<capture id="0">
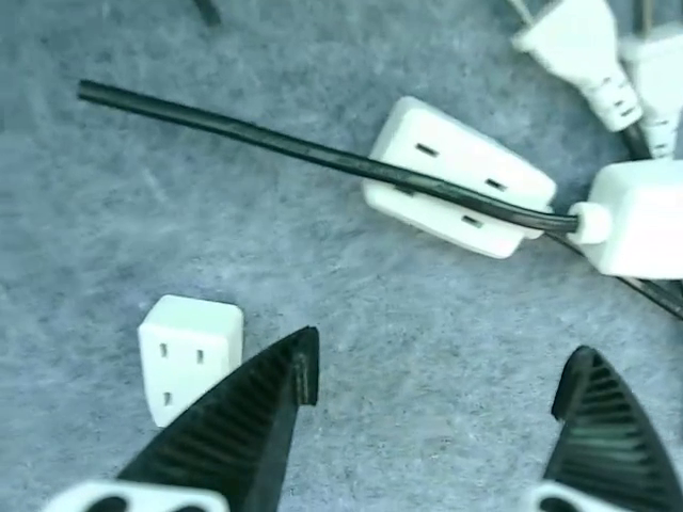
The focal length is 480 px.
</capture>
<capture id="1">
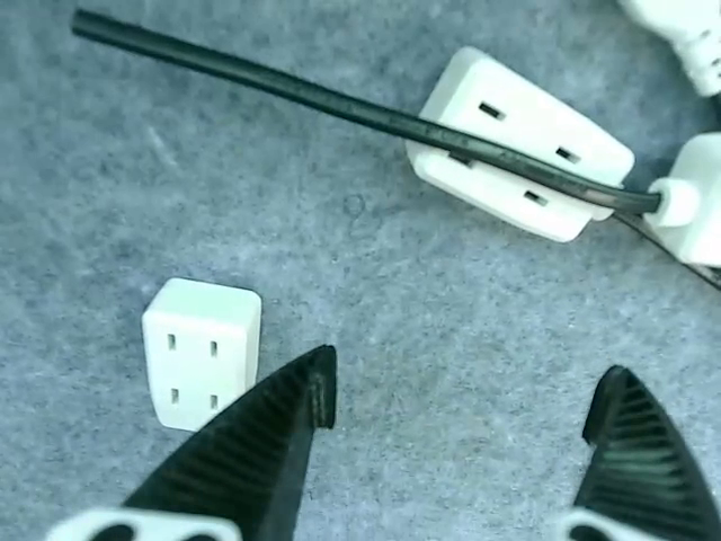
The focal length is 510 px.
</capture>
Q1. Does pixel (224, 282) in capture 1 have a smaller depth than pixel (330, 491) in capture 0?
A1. yes

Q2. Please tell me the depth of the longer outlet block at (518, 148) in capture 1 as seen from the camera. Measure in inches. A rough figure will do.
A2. 5in

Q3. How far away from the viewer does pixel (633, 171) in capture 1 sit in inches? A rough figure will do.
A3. 6in

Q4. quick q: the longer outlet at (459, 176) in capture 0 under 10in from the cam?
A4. yes

